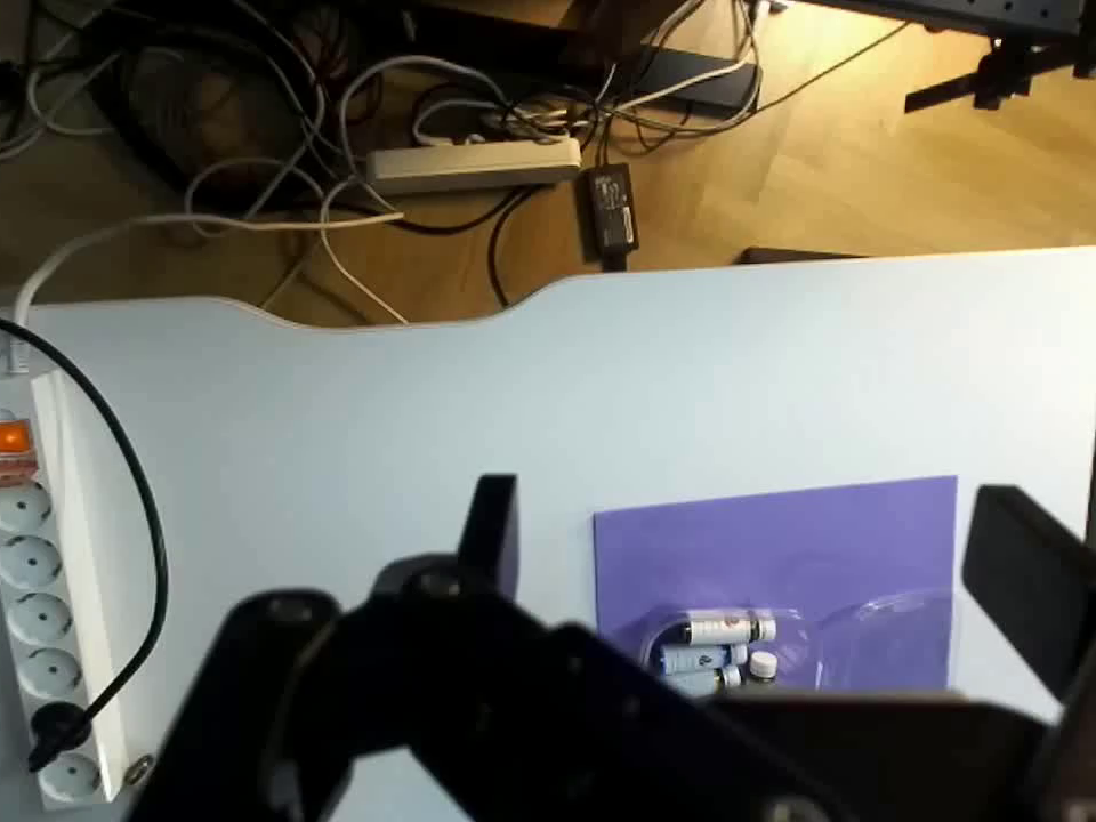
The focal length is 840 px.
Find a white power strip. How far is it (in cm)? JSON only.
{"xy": [512, 163], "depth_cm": 136.6}
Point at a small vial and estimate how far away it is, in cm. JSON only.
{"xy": [679, 658], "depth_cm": 69.8}
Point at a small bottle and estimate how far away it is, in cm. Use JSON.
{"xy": [760, 663], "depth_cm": 70.5}
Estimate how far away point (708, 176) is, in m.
1.554
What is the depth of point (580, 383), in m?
0.649
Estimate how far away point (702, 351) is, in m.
0.662
